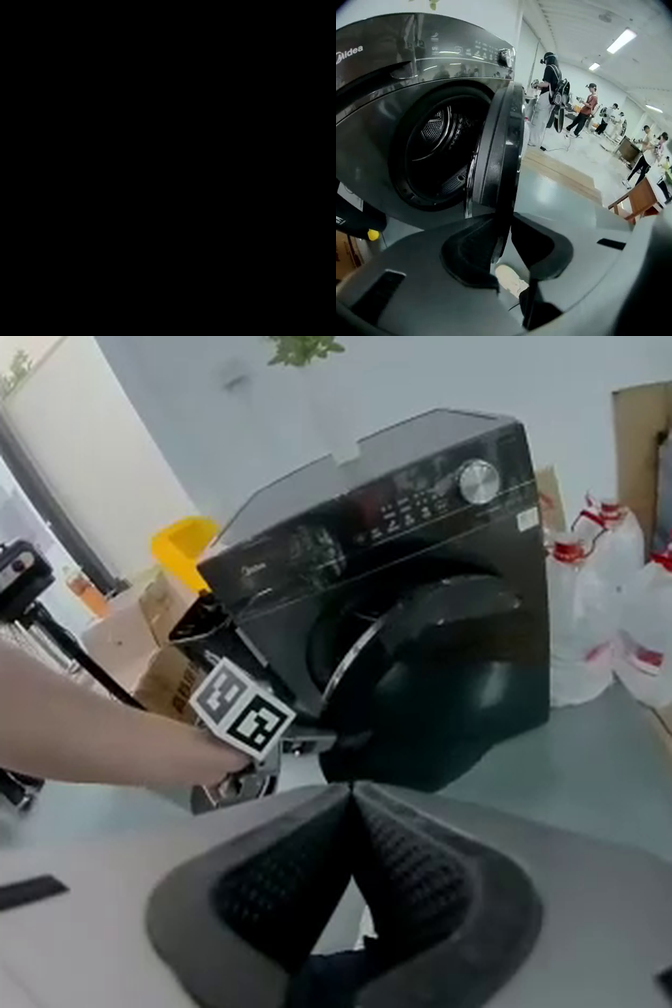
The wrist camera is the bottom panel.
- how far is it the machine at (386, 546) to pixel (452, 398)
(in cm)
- I'd say 84.0 cm.
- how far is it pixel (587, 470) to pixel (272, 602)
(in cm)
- I'd say 134.3 cm.
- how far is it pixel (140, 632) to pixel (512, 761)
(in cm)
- I'd say 151.7 cm.
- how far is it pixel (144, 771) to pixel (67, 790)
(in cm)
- I'd say 234.5 cm.
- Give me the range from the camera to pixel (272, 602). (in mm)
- Estimated at 561 mm.
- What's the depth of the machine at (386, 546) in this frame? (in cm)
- 47.5 cm, roughly.
